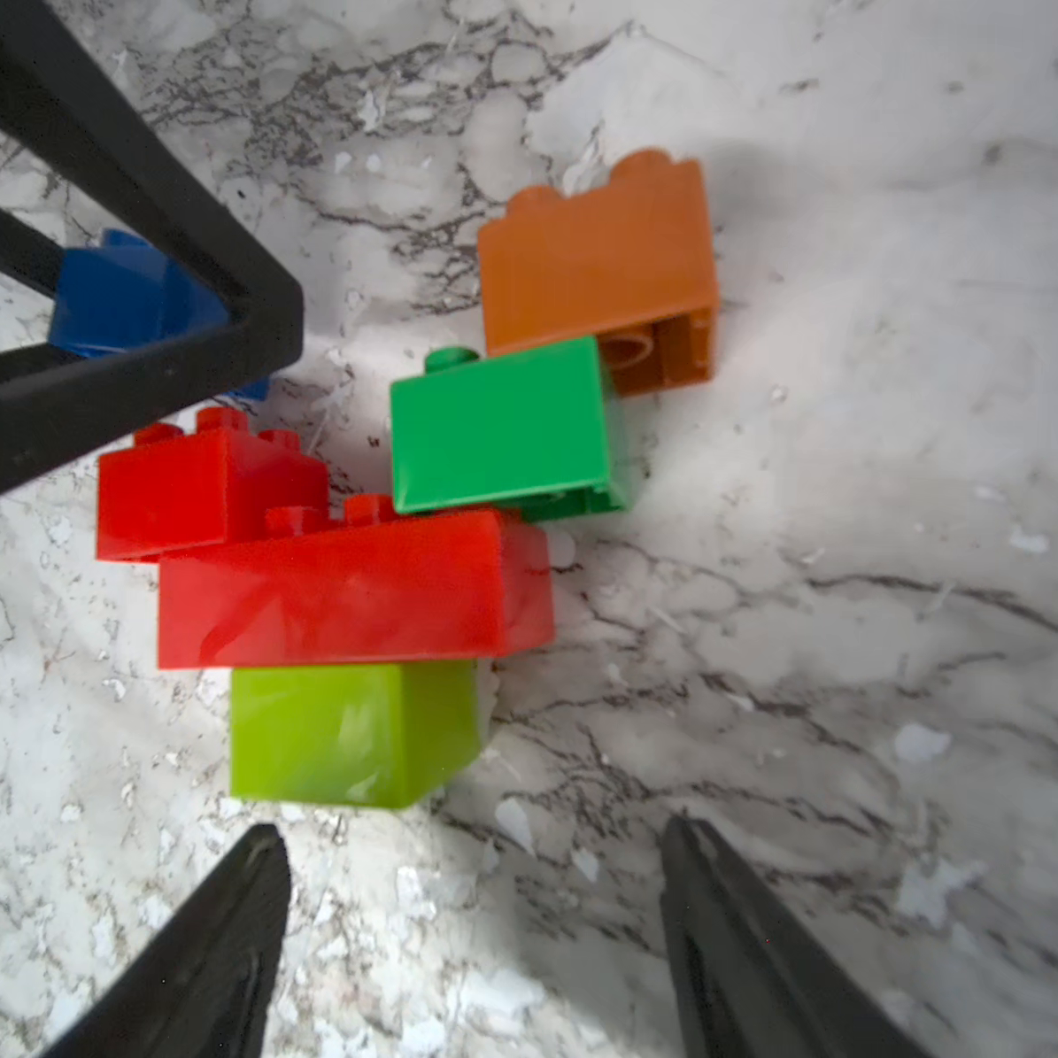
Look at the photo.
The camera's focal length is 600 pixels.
Prompt: What's the distance between the lime green brick located at (351, 731) and the small red brick located at (196, 492)? (Unit: inches)
Response: 1.8

Prompt: Can you estimate how long the lime green brick located at (351, 731) is? (Unit: inches)
Response: 1.7

Prompt: At what distance from the camera does the dark green brick located at (499, 436) appear? (Unit: inches)
Response: 3.3

